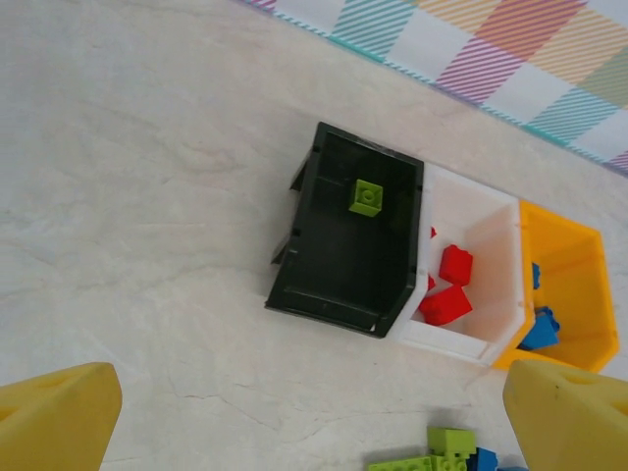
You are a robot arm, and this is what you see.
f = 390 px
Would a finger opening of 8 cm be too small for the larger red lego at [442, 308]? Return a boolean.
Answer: false
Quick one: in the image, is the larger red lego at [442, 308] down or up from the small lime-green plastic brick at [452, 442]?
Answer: up
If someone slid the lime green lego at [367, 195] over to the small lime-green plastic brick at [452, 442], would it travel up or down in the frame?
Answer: down
